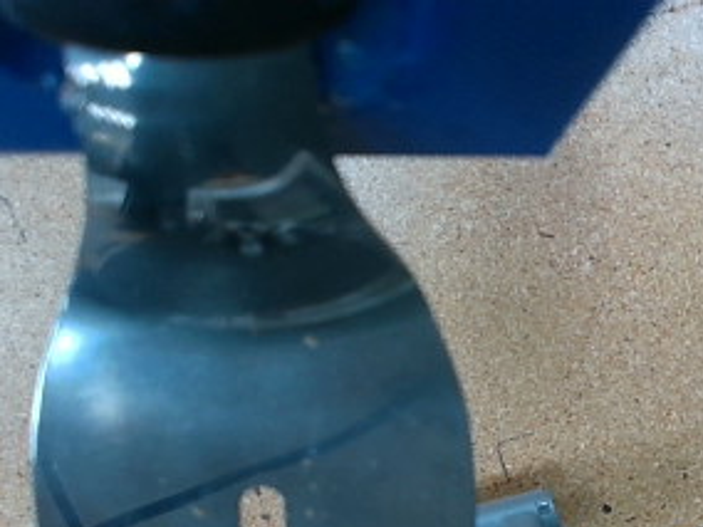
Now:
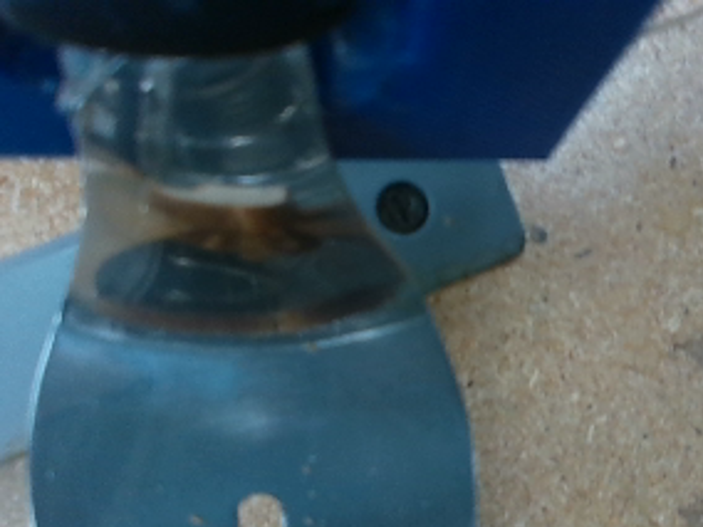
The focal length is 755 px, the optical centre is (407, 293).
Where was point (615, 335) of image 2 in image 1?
out of view
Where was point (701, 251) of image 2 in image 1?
[698, 521]
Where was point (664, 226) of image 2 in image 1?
[678, 508]
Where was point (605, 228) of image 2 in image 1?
[645, 508]
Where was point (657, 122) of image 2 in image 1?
[679, 455]
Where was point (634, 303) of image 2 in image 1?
out of view
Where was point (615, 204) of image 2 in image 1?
[651, 496]
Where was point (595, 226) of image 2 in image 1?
[639, 507]
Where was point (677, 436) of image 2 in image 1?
out of view
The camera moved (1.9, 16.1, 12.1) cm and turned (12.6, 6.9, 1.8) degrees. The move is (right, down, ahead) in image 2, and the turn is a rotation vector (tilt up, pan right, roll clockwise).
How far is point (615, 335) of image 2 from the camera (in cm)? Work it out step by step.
Match in image 1: out of view, so can't triangulate
Depth by eye ≈ 16.4 cm
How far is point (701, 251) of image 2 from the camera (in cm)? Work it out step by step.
Match in image 1: (698, 521)
Lens distortion: small
Corrected for the turn = (698, 521) rotated by (-12.6, -6.9, -1.8) degrees = (629, 696)
Shift in y = 696 - 251 = 445 px
Pixels from centre = 696 - 293 = 403 px
Depth = (focal length × move down - pixels from centre × move ahead) / shift = (755 × 16.1 - 403 × 12.1) / 445 = (12155.5 - 4876.3) / 445 = 7279.2 / 445 = 16.4 cm
